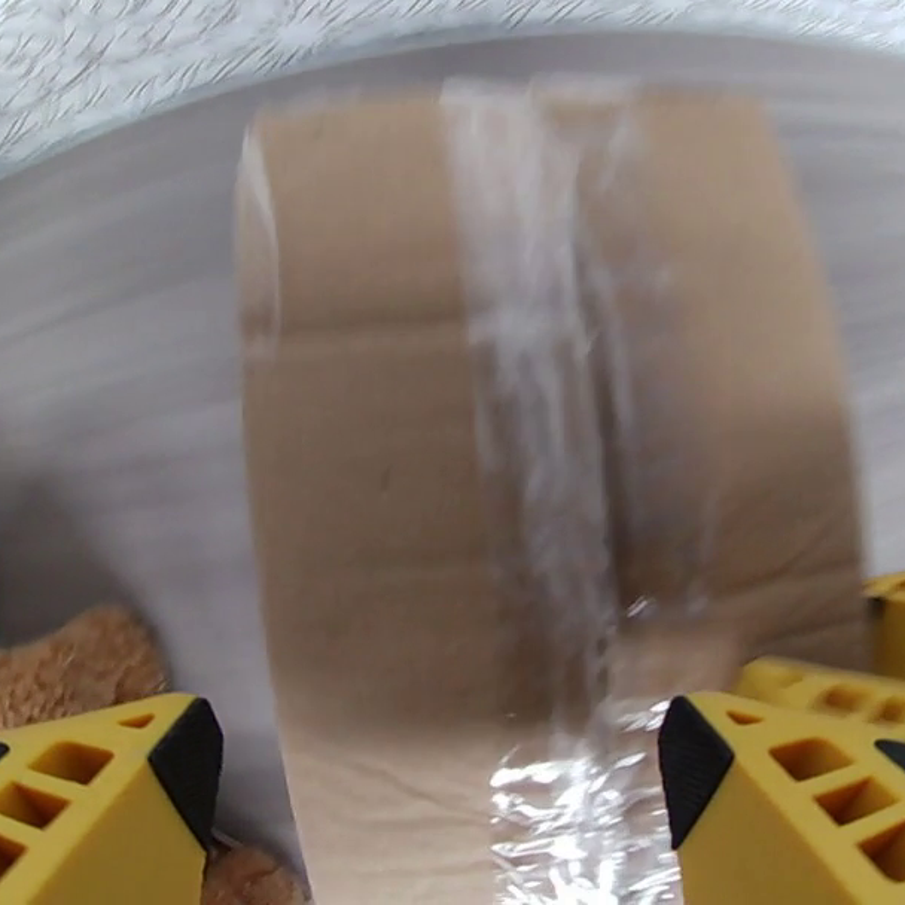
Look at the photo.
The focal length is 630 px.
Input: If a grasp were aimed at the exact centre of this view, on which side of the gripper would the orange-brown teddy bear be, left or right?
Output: left
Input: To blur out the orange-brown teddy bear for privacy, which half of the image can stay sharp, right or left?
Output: right
